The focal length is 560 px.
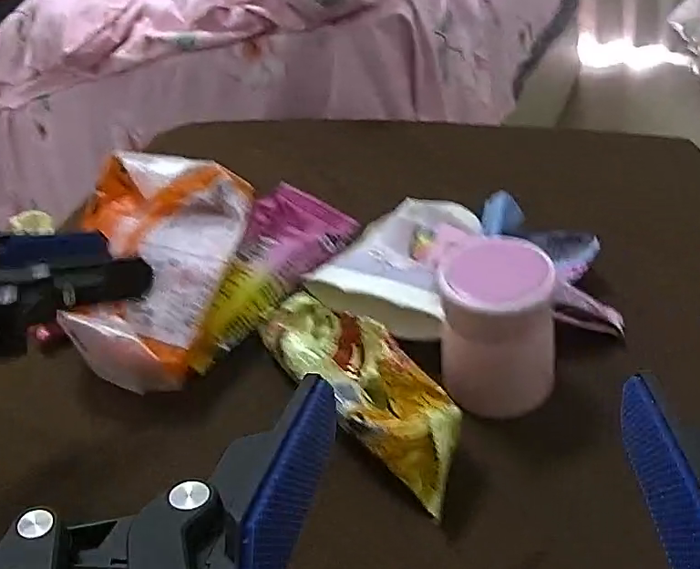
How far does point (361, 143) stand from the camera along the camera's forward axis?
49.9cm

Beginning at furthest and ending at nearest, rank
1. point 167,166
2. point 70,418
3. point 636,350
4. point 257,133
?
1. point 257,133
2. point 167,166
3. point 70,418
4. point 636,350

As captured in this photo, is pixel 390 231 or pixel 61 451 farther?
pixel 390 231

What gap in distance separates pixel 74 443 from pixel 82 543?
224 mm

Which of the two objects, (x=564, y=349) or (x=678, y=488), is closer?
(x=678, y=488)

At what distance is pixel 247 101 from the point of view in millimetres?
686

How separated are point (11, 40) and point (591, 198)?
1.090 metres

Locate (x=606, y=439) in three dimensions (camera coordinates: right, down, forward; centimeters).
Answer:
(10.8, 7.0, 22.1)

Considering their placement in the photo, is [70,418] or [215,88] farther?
[215,88]

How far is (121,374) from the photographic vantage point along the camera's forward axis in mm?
279

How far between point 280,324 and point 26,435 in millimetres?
170

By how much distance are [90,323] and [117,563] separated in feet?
0.751

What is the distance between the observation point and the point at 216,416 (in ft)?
0.905

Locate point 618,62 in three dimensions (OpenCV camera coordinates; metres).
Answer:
(1.006, -0.859, 1.874)

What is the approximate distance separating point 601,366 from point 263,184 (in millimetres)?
313

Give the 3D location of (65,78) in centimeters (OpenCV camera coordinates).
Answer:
(-51.4, -33.3, 84.7)

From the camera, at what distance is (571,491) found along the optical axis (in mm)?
206

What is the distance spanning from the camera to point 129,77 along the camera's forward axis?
0.765 m

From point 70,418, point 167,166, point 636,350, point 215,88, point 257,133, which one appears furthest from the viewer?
point 215,88

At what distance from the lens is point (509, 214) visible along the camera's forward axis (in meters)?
0.299

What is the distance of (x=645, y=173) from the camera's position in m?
0.390

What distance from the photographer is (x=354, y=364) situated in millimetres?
254

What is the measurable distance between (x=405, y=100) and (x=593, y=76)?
152.9 centimetres
